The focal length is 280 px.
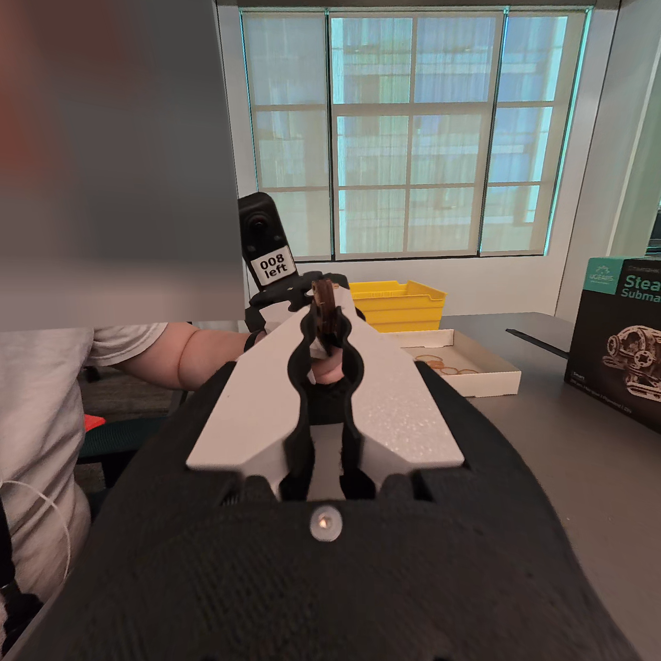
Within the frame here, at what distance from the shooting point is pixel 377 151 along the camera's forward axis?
264.4 centimetres

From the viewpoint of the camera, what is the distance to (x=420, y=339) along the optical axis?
0.53 meters

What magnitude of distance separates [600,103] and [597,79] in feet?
0.65

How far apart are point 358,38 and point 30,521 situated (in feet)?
11.42

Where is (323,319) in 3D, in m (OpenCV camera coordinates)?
(-0.004, -0.006, 0.149)

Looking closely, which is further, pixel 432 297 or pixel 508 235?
pixel 508 235

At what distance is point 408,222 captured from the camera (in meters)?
2.83

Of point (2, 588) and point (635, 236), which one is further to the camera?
point (635, 236)

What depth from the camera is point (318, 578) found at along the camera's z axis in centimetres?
4.4

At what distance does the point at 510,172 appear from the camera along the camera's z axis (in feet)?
8.98

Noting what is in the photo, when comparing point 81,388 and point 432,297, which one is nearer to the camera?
point 432,297

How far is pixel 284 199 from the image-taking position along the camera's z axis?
9.014ft

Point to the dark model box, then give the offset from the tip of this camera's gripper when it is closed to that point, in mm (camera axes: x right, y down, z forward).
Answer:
(615, 343), offset (330, 28, 166)

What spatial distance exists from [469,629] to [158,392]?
220.9 cm

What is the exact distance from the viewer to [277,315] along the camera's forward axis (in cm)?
19.9

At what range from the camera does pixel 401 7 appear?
2325 mm

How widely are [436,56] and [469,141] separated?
75.2cm

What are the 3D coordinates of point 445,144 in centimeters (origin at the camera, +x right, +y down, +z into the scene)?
(109.5, -177.2, 264.6)
